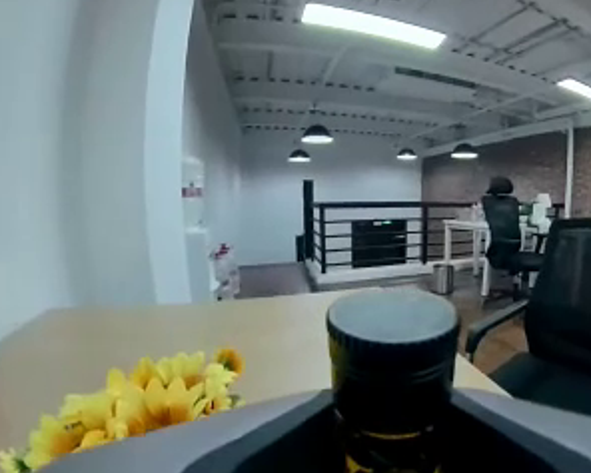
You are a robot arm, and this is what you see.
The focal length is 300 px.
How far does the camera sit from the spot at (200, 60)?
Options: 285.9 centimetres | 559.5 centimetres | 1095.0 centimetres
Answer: 285.9 centimetres
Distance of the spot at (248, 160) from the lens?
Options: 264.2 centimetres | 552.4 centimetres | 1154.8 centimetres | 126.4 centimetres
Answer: 552.4 centimetres
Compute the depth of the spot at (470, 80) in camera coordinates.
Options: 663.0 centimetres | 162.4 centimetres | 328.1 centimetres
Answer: 328.1 centimetres
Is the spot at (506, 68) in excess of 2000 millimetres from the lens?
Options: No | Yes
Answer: Yes
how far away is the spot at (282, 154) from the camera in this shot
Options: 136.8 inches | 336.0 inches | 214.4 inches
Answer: 214.4 inches
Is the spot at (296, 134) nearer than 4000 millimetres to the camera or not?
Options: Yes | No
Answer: No
